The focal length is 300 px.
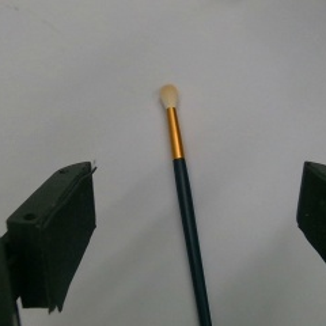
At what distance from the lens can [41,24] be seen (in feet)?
0.74

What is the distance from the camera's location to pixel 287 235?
163 mm

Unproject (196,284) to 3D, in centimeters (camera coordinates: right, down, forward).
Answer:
(1.7, 6.3, 15.3)

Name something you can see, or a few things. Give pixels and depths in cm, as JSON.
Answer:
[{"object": "thin brush", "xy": [185, 204], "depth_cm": 16.8}]

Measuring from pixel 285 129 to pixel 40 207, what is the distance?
16.3 cm

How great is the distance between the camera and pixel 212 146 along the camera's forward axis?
0.18 metres

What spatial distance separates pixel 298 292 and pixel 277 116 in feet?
0.35

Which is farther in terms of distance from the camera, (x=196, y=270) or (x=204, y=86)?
(x=204, y=86)

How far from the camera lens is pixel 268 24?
0.22m

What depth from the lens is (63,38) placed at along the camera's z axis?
0.719 feet

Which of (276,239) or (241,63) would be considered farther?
(241,63)

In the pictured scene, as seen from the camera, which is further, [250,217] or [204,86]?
[204,86]

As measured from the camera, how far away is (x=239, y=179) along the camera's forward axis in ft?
0.58

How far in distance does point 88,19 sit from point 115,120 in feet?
0.30

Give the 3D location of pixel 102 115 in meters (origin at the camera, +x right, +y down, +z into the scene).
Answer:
(-0.039, -0.032, 0.194)

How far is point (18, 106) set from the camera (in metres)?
0.20

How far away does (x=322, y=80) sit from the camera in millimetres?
203

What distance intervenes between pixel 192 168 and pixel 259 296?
0.08 metres
